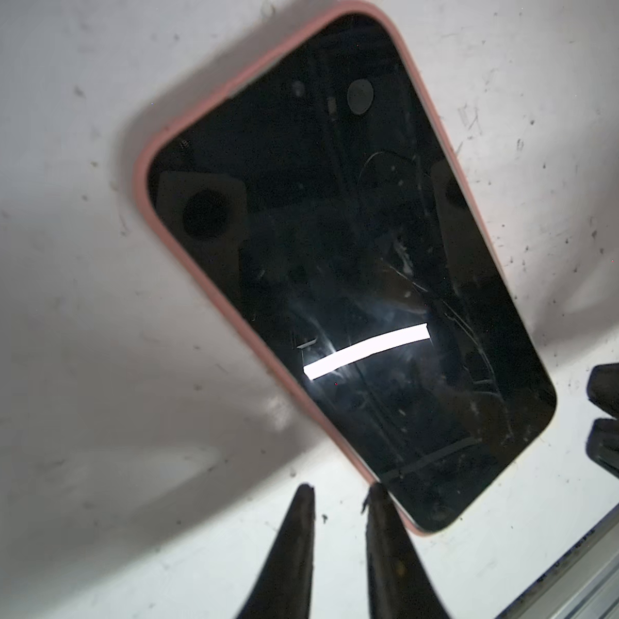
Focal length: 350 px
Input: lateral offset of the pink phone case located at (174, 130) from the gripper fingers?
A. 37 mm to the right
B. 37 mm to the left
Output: B.
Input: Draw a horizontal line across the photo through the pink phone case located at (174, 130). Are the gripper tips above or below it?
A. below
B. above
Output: A.
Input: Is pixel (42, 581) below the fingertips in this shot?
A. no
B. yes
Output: B.
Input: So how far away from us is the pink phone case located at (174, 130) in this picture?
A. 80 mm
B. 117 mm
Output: A.
